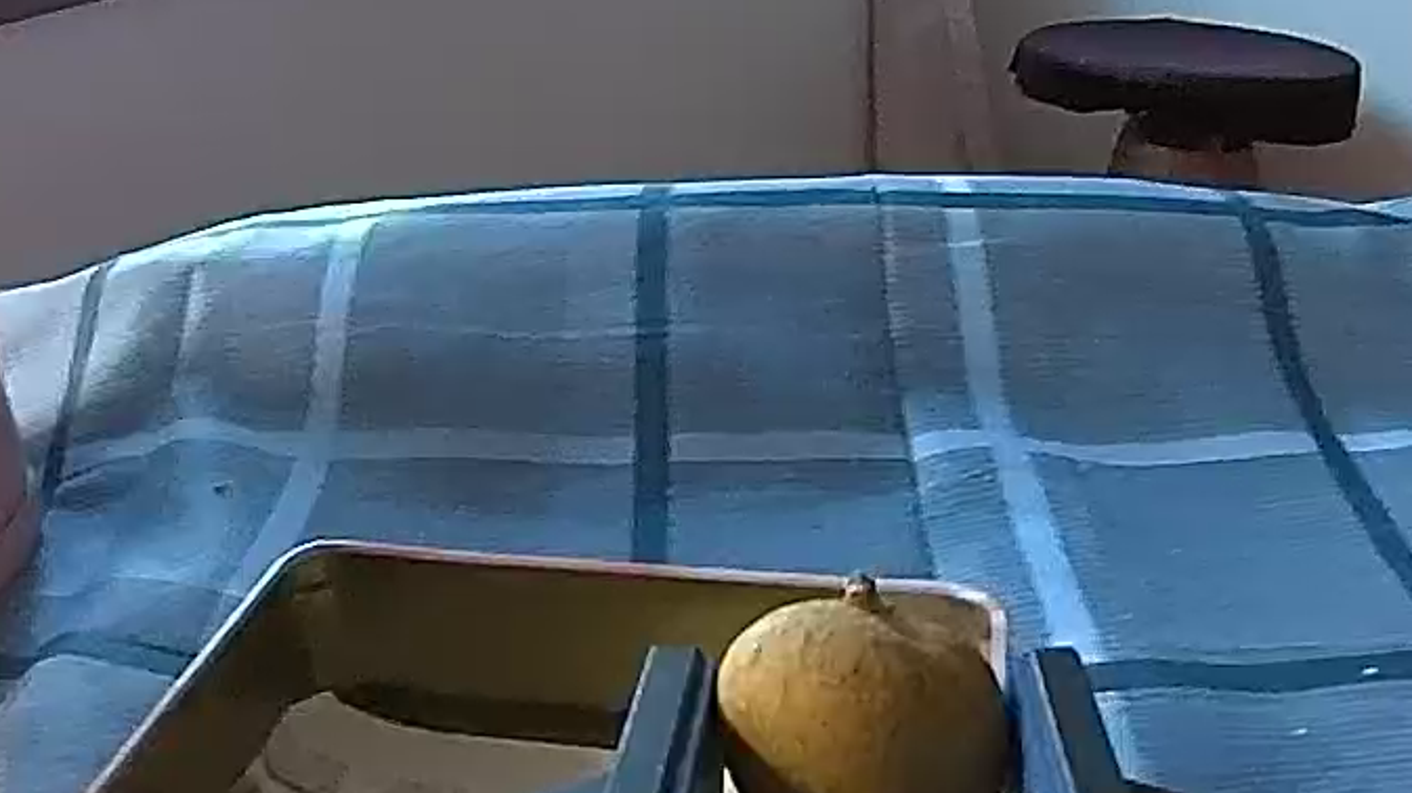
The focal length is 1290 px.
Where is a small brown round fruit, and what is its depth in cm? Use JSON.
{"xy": [865, 756], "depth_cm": 10.5}
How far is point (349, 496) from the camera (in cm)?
35.2
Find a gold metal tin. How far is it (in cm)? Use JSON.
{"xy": [336, 649], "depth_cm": 26.3}
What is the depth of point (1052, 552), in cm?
33.0
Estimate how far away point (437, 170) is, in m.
1.519
